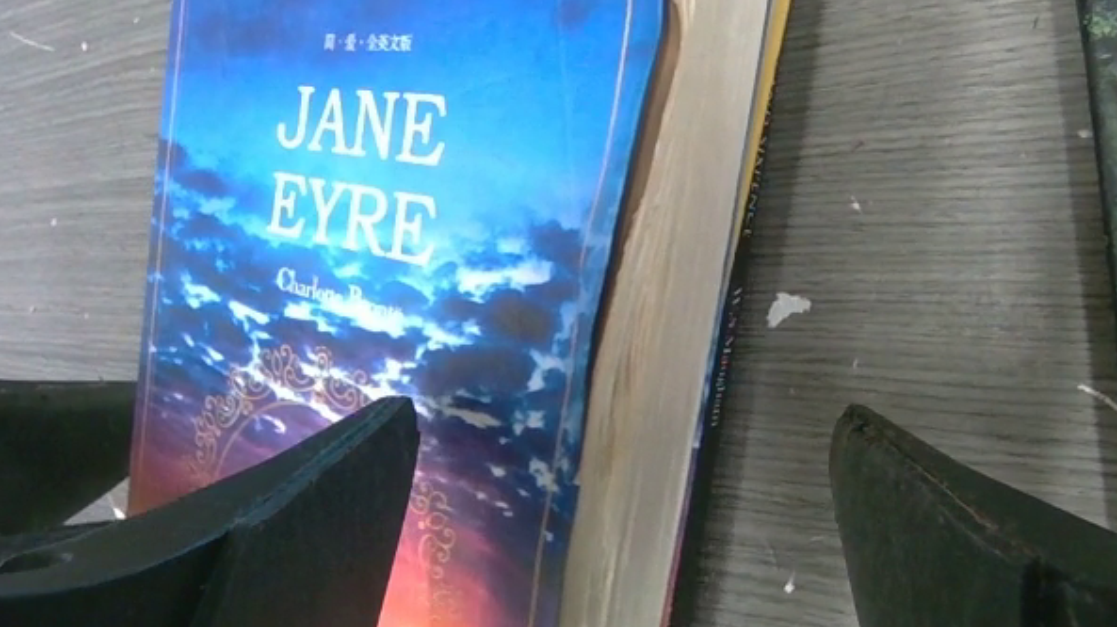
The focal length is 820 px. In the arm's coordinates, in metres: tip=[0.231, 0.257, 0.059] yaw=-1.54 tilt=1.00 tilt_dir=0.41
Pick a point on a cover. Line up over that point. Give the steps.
Cover: pixel (419, 6)
Spot straight below the gripper: (618, 421)
Offset right in the image ≈ -0.034 m
Offset up in the image ≈ 0.077 m
Image right, in the arm's axes = (cos(yaw), sin(yaw)) = (cos(-1.54), sin(-1.54)) = (0.031, -1.000)
Image up, in the arm's axes = (-sin(yaw), cos(yaw)) = (1.000, 0.031)
Move = offset right * image right + offset up * image up = -0.034 * (0.031, -1.000) + 0.077 * (1.000, 0.031) = (0.076, 0.036) m
New position = tip + move = (0.231, 0.257) + (0.076, 0.036) = (0.307, 0.293) m
Distance to move = sqrt(0.076^2 + 0.036^2) = 0.084 m
Already lined up (within 0.02 m)? 0.084 >= 0.02, so no
